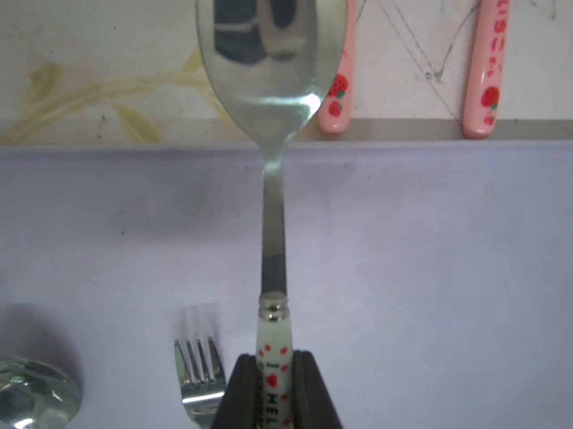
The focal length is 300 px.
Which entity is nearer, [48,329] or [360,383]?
[48,329]

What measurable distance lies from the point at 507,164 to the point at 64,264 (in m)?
0.235

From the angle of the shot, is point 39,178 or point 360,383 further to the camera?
point 360,383

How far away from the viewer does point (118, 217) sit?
0.141 metres

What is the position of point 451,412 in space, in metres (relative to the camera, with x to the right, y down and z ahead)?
(0.102, 0.115, 0.198)

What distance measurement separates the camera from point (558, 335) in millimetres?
201

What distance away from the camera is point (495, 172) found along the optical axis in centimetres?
17.2

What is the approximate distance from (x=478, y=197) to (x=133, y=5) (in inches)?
7.72

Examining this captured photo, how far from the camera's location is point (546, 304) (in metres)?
0.195

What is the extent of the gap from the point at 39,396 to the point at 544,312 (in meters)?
0.276

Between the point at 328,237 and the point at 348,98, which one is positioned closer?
the point at 348,98

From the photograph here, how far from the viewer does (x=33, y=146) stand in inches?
5.13

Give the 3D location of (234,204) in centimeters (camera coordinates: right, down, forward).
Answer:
(-2.6, -0.5, 15.0)

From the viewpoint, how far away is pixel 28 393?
12.9cm

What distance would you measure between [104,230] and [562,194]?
0.250 metres

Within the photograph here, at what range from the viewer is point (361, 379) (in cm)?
18.2

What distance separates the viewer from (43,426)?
14.6 cm

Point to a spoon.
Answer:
(270, 31)
